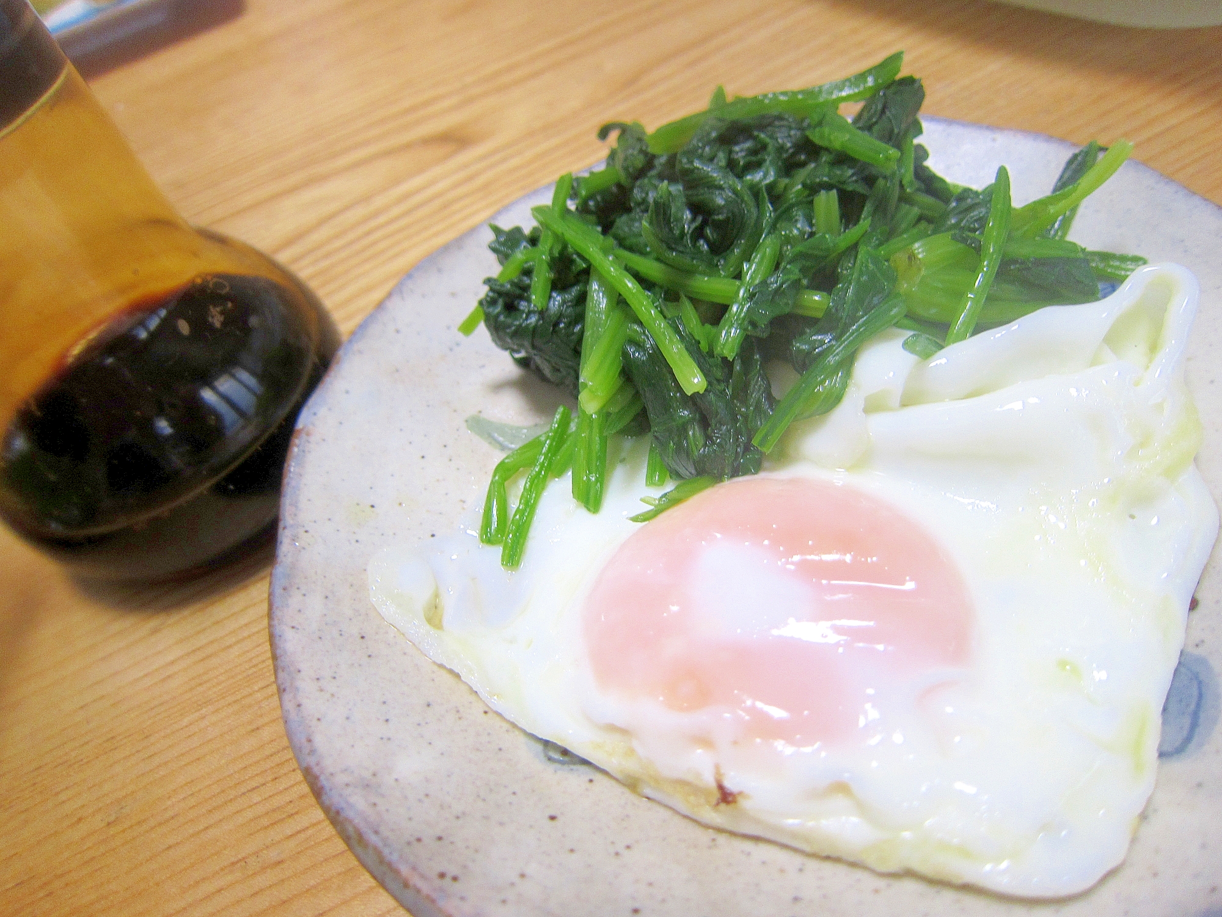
distance from the green vegetable pile at [757, 279] to the spinach stem at [630, 294]? approximately 0.016 m
Depth of the egg yolk at [777, 609] from the viewer? approximately 0.109 m
How long is the egg yolk at [777, 609] please? approximately 0.042 m
Camera-to-spinach stem at [630, 294] range? approximately 0.127 m
